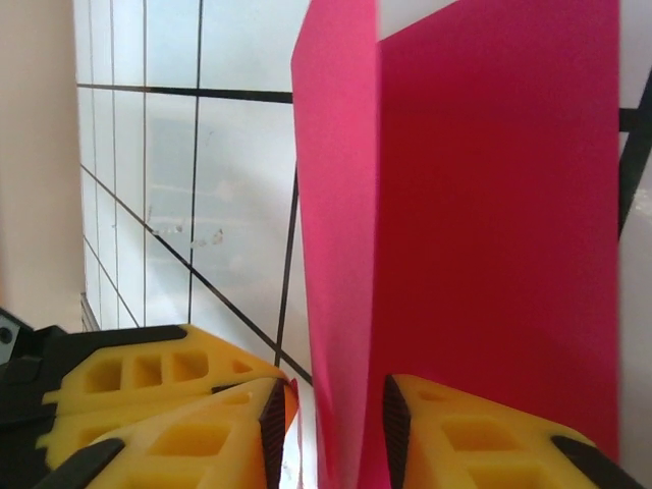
camera range to the point at (x=473, y=170) = 89mm.
true distance the point at (x=290, y=49) to the point at (x=489, y=20) = 80mm.
line length the point at (x=473, y=170) to the point at (x=458, y=145) = 7mm.
sensor-to-point at (x=466, y=55) distance = 88mm.
depth order the point at (x=531, y=214) vs the point at (x=69, y=228) - farther = The point at (x=69, y=228).
camera-to-point at (x=290, y=49) distance = 144mm.
the point at (x=489, y=20) depth from viewpoint = 84mm.
the point at (x=458, y=145) distance from viewpoint = 91mm.
